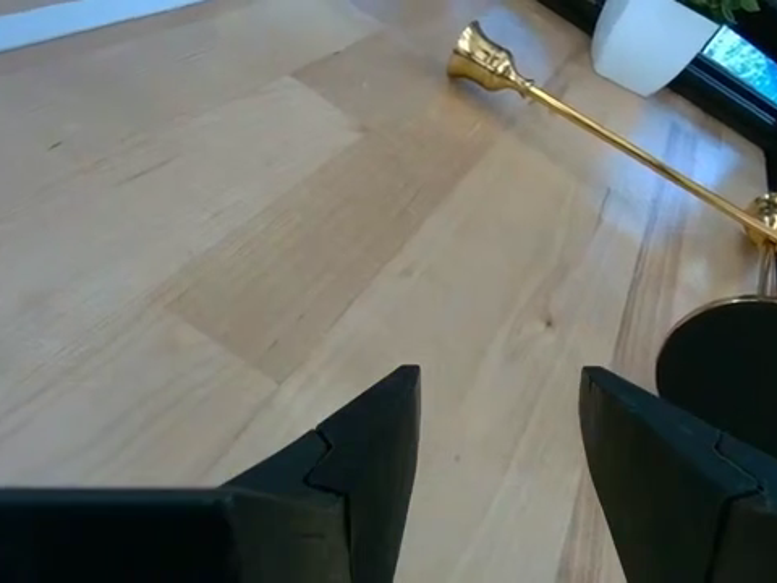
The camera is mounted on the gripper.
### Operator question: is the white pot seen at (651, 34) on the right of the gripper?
yes

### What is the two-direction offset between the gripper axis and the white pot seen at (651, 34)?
Shift 5 inches to the right and 4 inches up.

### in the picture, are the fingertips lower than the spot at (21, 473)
No.

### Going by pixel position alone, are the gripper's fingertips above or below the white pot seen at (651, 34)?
The gripper's fingertips appear below the white pot seen at (651, 34) in the shot.

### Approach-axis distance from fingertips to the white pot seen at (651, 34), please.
That'd be 13 inches.

